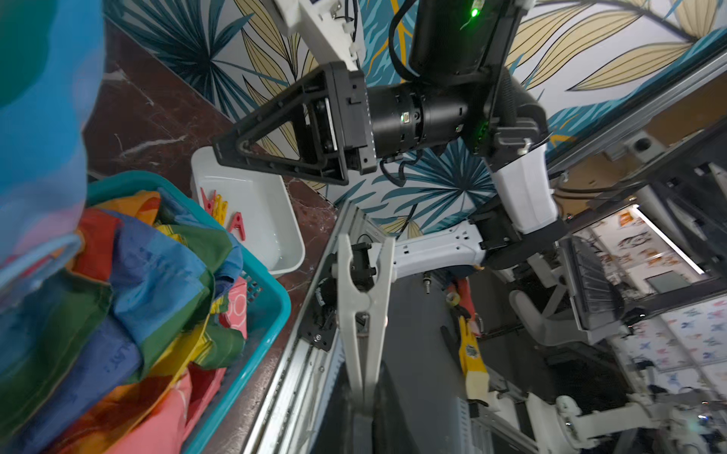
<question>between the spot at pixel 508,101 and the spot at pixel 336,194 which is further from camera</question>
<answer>When the spot at pixel 508,101 and the spot at pixel 336,194 are compared by camera distance, the farther is the spot at pixel 336,194.</answer>
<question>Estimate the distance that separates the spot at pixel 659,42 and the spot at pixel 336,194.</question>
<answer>The segment joining the spot at pixel 659,42 and the spot at pixel 336,194 has a length of 724 millimeters.</answer>
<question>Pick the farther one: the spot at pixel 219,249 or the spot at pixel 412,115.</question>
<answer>Of the pair the spot at pixel 219,249 and the spot at pixel 412,115, the one farther out is the spot at pixel 219,249.</answer>
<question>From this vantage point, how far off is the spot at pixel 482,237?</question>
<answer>The distance from the camera to the spot at pixel 482,237 is 427 millimeters.</answer>
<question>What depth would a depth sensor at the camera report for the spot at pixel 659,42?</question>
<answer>Measured from the camera, the spot at pixel 659,42 is 453 millimeters away.</answer>
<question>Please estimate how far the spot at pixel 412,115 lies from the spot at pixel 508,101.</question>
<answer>The estimated distance from the spot at pixel 508,101 to the spot at pixel 412,115 is 92 millimeters.</answer>
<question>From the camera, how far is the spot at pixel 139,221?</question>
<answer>The range from the camera to the spot at pixel 139,221 is 250 millimeters.</answer>
